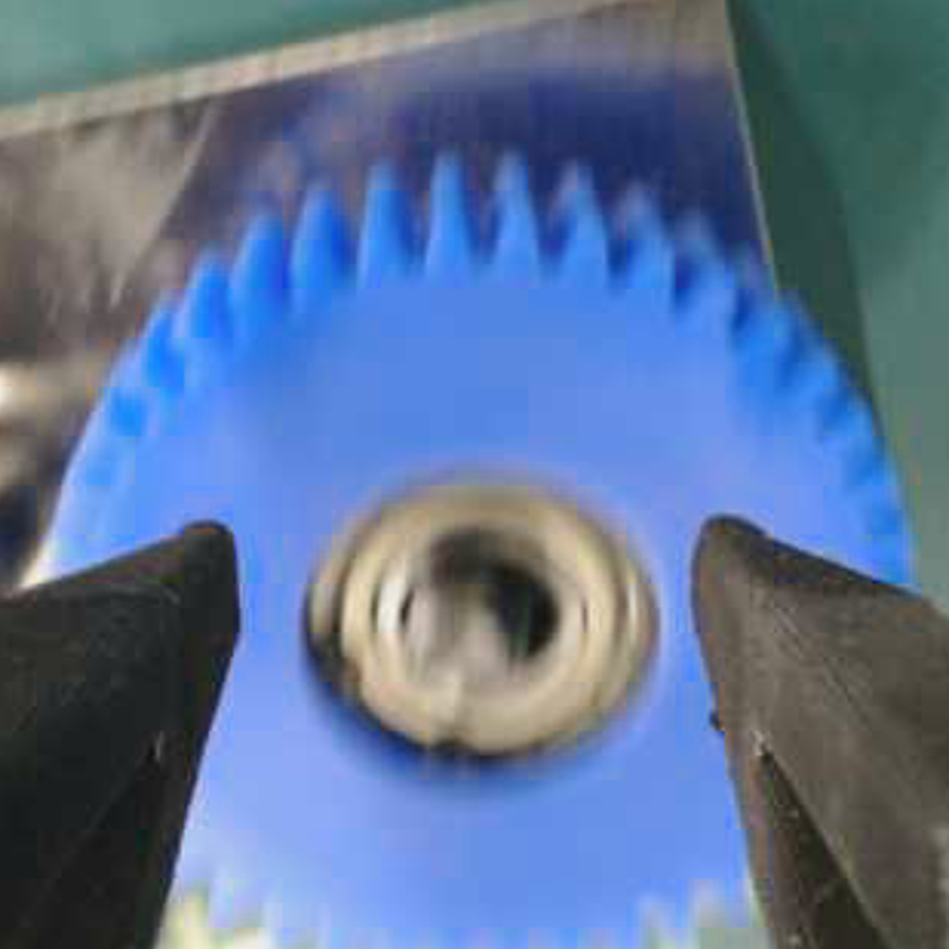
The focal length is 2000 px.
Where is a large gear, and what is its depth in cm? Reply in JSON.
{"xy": [471, 674], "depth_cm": 20.2}
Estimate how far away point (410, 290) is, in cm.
18.8
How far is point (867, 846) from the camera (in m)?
0.11
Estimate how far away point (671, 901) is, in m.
0.21
